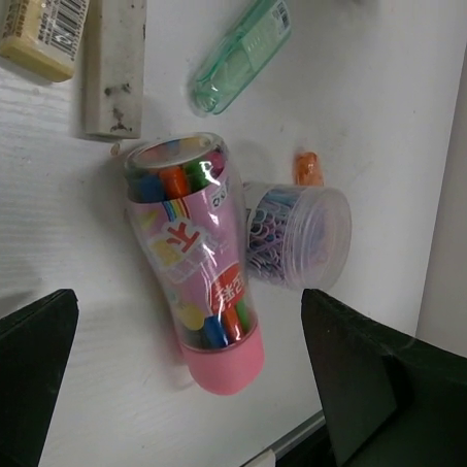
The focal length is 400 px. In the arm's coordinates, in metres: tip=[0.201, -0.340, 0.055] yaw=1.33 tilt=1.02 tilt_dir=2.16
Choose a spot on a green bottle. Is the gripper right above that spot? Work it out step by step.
Green bottle: at (259, 33)
Where the gripper would land: (111, 275)
Gap right in the image ≈ 0.087 m
Gap up in the image ≈ 0.115 m
Image right, in the arm's axes = (cos(yaw), sin(yaw)) = (cos(1.33), sin(1.33)) = (0.238, 0.971)
Image up, in the arm's axes = (-sin(yaw), cos(yaw)) = (-0.971, 0.238)
Move = gap right * image right + gap up * image up = 0.087 * (0.238, 0.971) + 0.115 * (-0.971, 0.238) = (-0.091, 0.112) m
New position = tip + move = (0.201, -0.340) + (-0.091, 0.112) = (0.110, -0.228) m
Length of the move = sqrt((-0.091)^2 + 0.112^2) = 0.144 m
Lined up (within 0.02 m)? 0.144 >= 0.02, so no
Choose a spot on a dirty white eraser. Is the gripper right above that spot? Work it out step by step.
Dirty white eraser: at (114, 30)
Where the gripper would land: (111, 275)
Gap right in the image ≈ -0.001 m
Gap up in the image ≈ 0.098 m
Image right, in the arm's axes = (cos(yaw), sin(yaw)) = (cos(1.33), sin(1.33)) = (0.238, 0.971)
Image up, in the arm's axes = (-sin(yaw), cos(yaw)) = (-0.971, 0.238)
Move = gap right * image right + gap up * image up = -0.001 * (0.238, 0.971) + 0.098 * (-0.971, 0.238) = (-0.095, 0.022) m
New position = tip + move = (0.201, -0.340) + (-0.095, 0.022) = (0.106, -0.318) m
Length of the move = sqrt((-0.095)^2 + 0.022^2) = 0.098 m
Lined up (within 0.02 m)? 0.098 >= 0.02, so no
